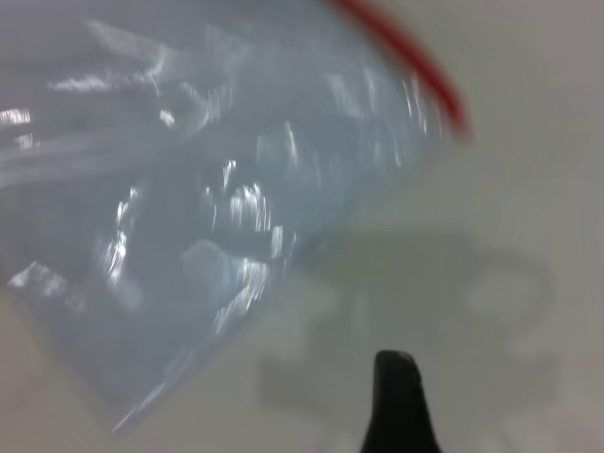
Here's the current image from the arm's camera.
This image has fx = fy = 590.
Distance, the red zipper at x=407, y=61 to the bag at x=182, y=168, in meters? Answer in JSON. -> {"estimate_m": 0.138}
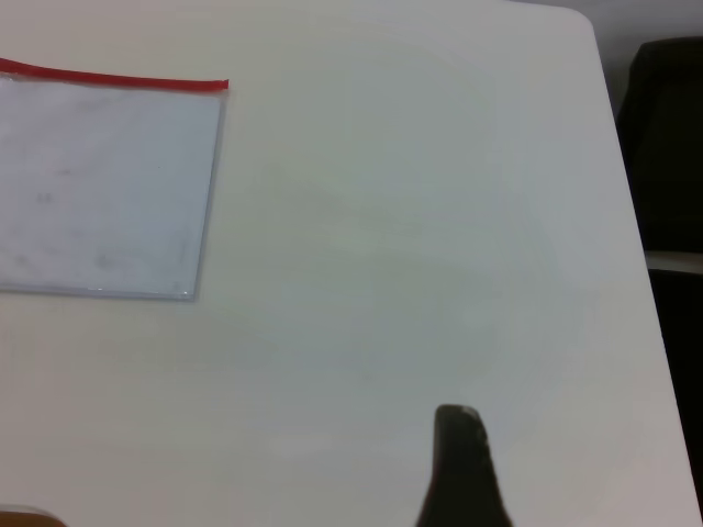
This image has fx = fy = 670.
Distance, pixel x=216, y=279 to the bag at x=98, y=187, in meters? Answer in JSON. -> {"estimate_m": 0.137}
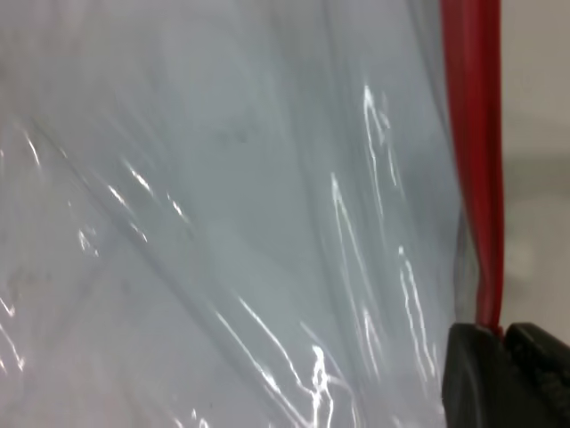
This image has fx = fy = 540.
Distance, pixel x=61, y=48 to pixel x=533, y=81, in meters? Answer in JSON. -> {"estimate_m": 0.201}
